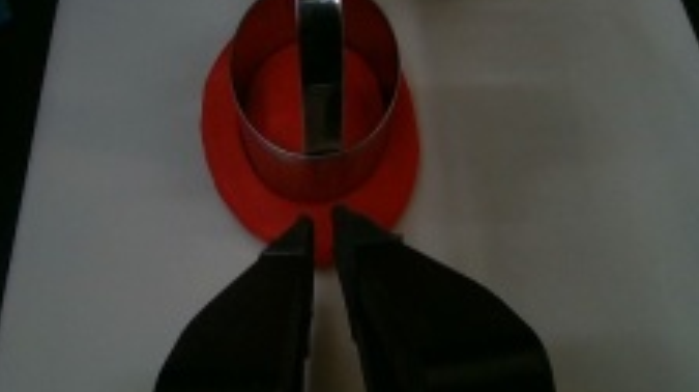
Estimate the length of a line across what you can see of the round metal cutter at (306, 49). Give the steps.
True span ≈ 5.2 cm
Edge pixels: (231, 49), (396, 49)
Apparent span = 396 − 231 = 165 px
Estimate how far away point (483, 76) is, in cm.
18.9
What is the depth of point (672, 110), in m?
0.183
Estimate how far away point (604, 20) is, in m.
0.198
